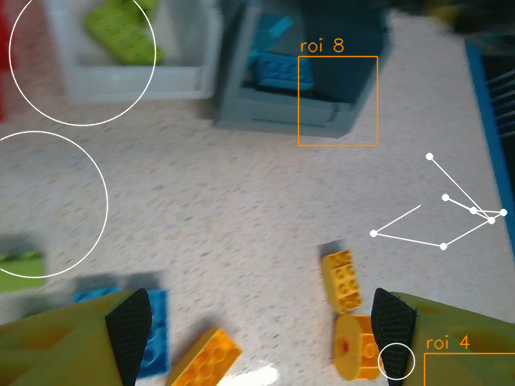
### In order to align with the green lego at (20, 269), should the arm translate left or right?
Left.

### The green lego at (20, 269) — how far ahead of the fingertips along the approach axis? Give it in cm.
About 8.9 cm.

